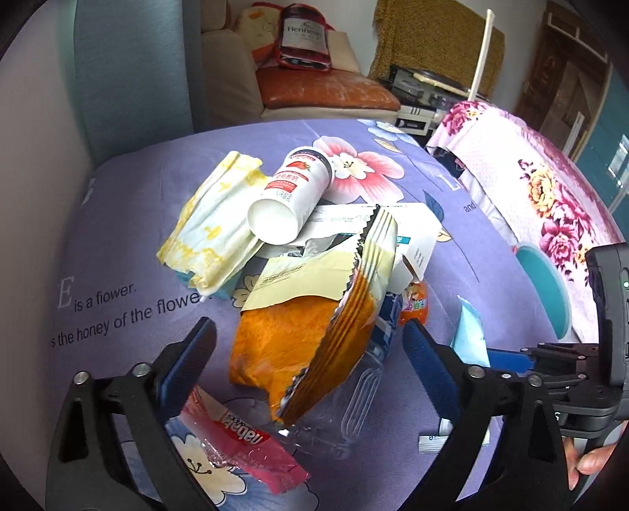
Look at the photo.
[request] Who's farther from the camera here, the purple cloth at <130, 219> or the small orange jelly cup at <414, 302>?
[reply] Between the purple cloth at <130, 219> and the small orange jelly cup at <414, 302>, the one lying at greater depth is the purple cloth.
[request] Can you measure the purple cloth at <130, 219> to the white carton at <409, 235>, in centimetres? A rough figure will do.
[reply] The distance separating the purple cloth at <130, 219> and the white carton at <409, 235> is roughly 29 cm.
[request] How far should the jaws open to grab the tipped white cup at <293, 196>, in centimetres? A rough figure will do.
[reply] Edge to edge, the tipped white cup at <293, 196> spans 4 cm.
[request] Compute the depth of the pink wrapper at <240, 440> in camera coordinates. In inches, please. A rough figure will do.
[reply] Relative to the camera, the pink wrapper at <240, 440> sits at a depth of 3 in.
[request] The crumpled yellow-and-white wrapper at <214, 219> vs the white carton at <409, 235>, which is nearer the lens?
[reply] When the crumpled yellow-and-white wrapper at <214, 219> and the white carton at <409, 235> are compared by distance to the camera, the closer is the white carton.
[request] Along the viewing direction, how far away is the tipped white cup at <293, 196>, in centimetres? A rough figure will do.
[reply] From the lens, the tipped white cup at <293, 196> is about 17 cm away.
